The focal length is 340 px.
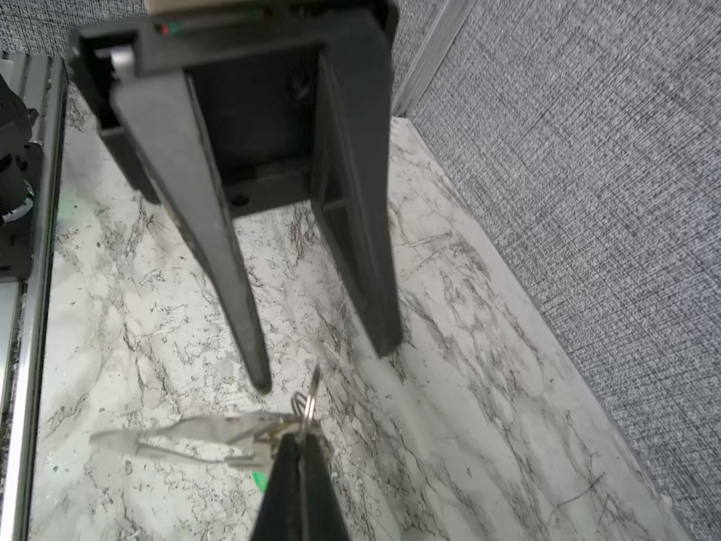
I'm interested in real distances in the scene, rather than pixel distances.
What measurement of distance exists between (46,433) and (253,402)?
18.4 cm

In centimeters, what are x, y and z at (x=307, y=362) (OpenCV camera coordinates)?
(-6.6, 10.3, 40.2)

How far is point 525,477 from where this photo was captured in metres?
0.45

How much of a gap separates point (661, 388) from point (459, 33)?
0.70 metres

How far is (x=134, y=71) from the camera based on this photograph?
83 millimetres

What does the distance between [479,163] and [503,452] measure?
0.52 meters

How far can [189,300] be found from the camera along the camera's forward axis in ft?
1.23

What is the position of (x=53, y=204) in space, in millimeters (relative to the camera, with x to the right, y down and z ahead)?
(-379, -76, 356)

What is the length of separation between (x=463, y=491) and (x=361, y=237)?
41.2 centimetres

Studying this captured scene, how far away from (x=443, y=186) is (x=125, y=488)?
696 mm

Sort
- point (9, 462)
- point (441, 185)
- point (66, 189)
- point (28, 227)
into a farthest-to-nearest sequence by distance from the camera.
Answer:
point (441, 185) > point (66, 189) > point (28, 227) > point (9, 462)

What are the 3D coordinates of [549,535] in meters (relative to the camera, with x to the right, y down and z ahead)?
(0.205, 0.277, 0.429)

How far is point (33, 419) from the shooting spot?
0.866 ft

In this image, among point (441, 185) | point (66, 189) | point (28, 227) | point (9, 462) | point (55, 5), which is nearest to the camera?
point (9, 462)

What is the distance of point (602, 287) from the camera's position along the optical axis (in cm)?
60.9

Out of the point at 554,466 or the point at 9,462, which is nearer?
the point at 9,462

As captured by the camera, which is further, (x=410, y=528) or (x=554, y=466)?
(x=554, y=466)

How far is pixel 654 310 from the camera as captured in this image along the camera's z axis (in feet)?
1.85

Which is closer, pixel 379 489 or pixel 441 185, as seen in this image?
pixel 379 489

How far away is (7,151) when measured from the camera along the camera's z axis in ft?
0.85

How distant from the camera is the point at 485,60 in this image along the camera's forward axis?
28.47 inches

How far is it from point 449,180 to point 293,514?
0.76 meters

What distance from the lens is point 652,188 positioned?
55.1 centimetres
